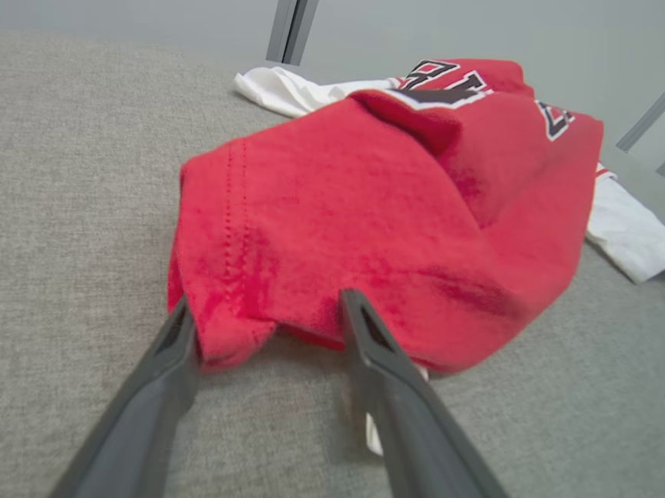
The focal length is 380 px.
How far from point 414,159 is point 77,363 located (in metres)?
0.13

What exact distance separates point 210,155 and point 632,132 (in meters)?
1.35

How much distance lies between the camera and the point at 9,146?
137 mm

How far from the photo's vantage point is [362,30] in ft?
2.19

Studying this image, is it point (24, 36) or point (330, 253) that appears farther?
point (24, 36)

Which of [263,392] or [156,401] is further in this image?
[263,392]

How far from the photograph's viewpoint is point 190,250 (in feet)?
0.31

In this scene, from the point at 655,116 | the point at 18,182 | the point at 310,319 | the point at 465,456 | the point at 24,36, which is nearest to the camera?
the point at 465,456

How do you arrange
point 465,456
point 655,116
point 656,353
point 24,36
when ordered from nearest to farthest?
point 465,456 → point 656,353 → point 24,36 → point 655,116

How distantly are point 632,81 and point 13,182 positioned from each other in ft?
4.13

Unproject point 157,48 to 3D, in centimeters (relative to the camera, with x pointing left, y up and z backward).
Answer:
(12.6, 14.6, -26.6)

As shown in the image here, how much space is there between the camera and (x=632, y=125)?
111.5 cm

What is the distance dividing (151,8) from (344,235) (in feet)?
1.88

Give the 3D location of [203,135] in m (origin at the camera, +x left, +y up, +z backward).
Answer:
(0.066, 0.058, -0.189)

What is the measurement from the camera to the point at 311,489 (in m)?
0.10

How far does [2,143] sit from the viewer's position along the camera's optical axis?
13.8cm

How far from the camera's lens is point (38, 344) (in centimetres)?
9.1

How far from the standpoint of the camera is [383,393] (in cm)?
7.7

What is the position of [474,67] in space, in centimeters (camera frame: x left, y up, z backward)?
(-9.0, 11.7, -26.1)

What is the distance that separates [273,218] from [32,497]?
89 mm

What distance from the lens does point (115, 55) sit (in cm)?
23.6

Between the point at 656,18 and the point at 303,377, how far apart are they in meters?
1.15

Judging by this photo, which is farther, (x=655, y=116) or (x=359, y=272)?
(x=655, y=116)
